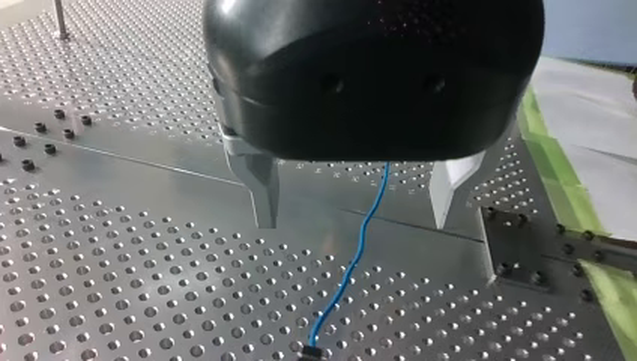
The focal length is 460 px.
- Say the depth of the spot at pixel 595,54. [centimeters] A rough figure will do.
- 100 cm
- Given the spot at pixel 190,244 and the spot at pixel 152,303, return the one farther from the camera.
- The spot at pixel 190,244
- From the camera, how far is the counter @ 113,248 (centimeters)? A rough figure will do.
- 35 cm
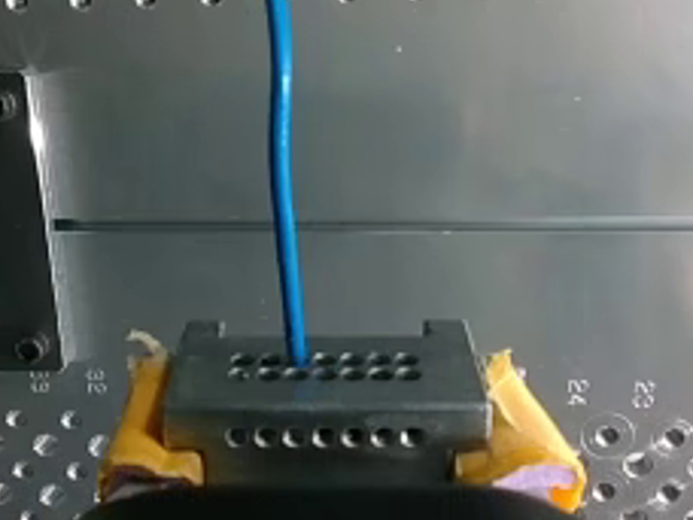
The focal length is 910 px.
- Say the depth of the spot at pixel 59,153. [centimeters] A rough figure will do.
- 29 cm
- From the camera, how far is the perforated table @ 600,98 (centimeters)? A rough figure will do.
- 27 cm
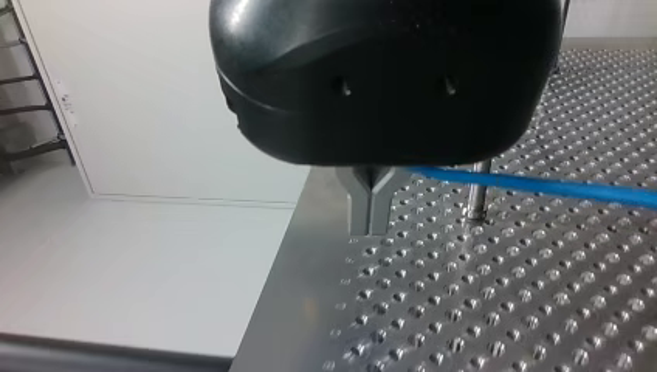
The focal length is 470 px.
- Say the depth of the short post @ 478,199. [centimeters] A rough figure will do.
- 33 cm
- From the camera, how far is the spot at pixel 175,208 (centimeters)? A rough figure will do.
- 159 cm
